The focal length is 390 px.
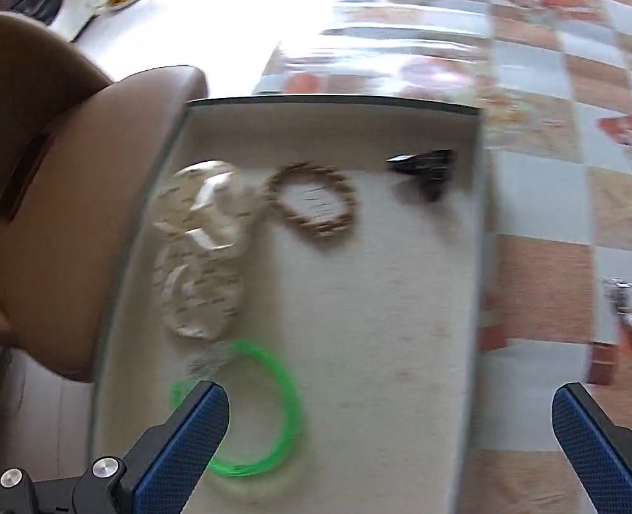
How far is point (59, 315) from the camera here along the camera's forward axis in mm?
424

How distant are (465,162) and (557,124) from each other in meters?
0.088

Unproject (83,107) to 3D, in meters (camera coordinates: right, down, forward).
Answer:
(-0.423, -0.260, 0.567)

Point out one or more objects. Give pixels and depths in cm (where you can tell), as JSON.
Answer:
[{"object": "brown bead bracelet", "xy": [313, 204]}, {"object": "shallow grey tray", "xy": [448, 473]}, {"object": "black clip", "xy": [425, 166], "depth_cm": 22.1}, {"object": "green bangle", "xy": [290, 409]}]

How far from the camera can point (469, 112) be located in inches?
8.45

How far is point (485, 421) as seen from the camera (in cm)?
18.1

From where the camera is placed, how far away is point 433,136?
0.781 feet

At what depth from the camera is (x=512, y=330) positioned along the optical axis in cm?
19.4

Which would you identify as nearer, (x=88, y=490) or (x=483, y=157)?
(x=88, y=490)

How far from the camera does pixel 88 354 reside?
40.2 centimetres

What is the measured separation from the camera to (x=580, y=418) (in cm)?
7.5

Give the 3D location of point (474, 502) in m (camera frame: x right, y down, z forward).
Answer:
(0.079, 0.133, 0.166)

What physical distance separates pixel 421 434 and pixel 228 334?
0.405 ft

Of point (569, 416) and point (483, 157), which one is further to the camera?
point (483, 157)

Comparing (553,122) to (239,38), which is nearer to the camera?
(553,122)

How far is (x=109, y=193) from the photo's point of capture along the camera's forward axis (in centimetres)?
46.9

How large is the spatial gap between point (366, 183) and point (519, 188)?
0.100 m

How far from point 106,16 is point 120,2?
10.7 cm
